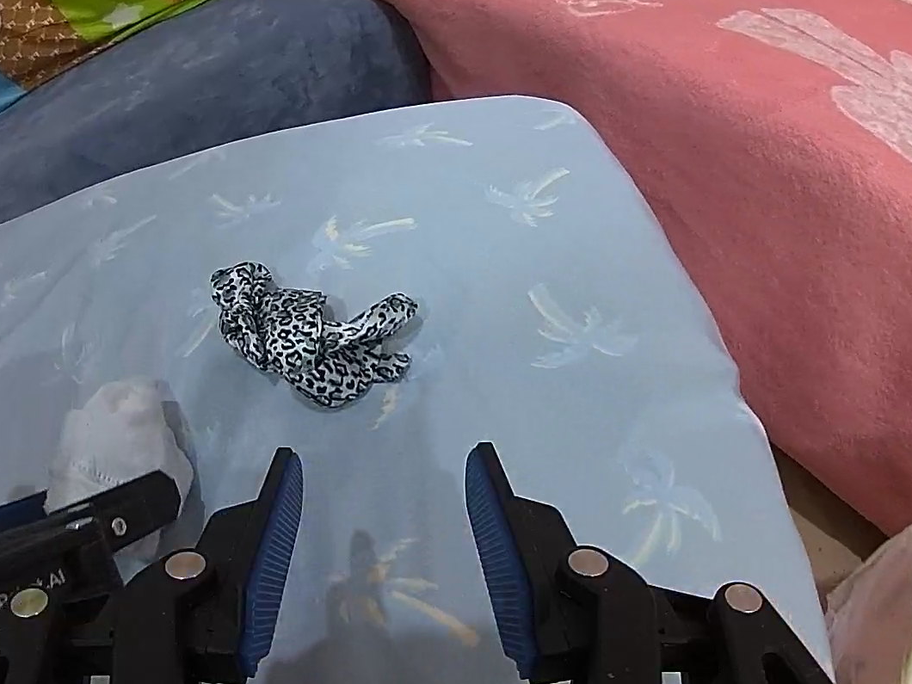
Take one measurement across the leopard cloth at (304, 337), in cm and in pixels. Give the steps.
Actual size ≈ 8.4 cm
Endpoints: (219, 320), (410, 360)
Size in the image = sqrt((410 - 219)^2 + (360 - 320)^2) = 195 px
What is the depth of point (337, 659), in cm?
14.7
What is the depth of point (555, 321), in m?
0.213
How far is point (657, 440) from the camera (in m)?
0.171
